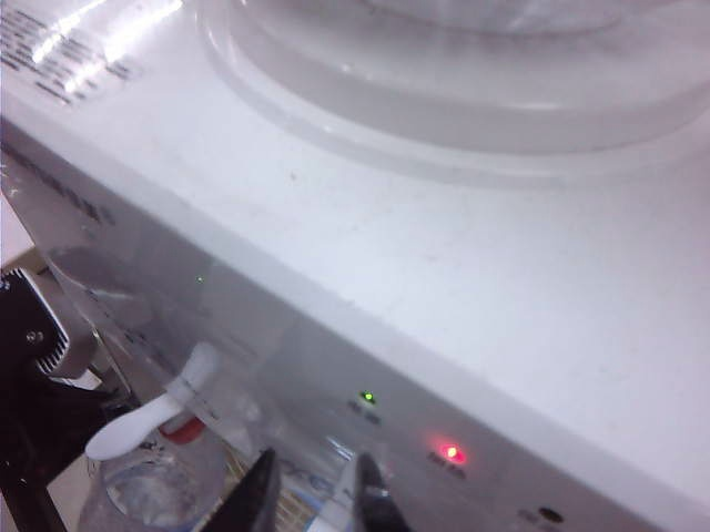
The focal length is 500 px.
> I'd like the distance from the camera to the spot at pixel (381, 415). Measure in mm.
Approximately 127mm.
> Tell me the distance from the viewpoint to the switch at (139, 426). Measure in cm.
About 25.2cm.
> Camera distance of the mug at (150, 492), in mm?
The camera is 277mm from the mug at (150, 492).
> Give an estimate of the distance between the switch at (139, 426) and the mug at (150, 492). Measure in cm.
Around 5.1cm.
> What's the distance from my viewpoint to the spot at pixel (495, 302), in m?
The depth is 0.118m.
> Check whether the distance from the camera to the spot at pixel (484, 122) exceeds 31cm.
no
